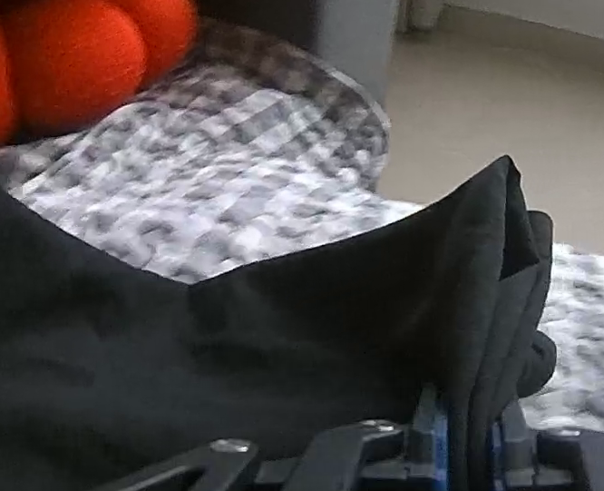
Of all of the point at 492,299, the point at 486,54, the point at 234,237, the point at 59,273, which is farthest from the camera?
the point at 486,54

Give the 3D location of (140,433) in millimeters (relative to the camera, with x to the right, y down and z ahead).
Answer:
(-45, 49, 171)

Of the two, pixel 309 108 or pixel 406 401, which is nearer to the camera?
pixel 406 401

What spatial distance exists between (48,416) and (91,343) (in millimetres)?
32

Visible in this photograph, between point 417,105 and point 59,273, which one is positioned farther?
point 417,105

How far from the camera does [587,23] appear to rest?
184.1 cm

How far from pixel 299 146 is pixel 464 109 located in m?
1.10

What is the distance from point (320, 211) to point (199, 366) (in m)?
0.23

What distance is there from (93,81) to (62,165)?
0.249 ft

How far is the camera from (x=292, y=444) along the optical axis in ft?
0.55

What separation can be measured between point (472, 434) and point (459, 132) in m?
1.44

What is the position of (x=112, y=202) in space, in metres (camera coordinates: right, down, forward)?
(-0.120, -0.026, 0.411)

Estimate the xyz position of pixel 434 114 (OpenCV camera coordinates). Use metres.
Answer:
(0.310, -0.311, 1.557)

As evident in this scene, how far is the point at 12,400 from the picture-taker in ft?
0.56

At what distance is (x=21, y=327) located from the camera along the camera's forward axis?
0.20 metres

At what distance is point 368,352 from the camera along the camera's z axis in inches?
7.15

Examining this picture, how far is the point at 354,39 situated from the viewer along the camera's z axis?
2.193 feet

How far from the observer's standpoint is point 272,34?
24.83 inches

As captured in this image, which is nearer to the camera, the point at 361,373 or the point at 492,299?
the point at 492,299

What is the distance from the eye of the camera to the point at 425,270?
179mm

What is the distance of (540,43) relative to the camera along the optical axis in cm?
193.0

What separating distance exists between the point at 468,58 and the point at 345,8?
1354 millimetres

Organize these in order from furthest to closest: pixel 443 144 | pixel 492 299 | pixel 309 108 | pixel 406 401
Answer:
pixel 443 144 > pixel 309 108 > pixel 406 401 > pixel 492 299
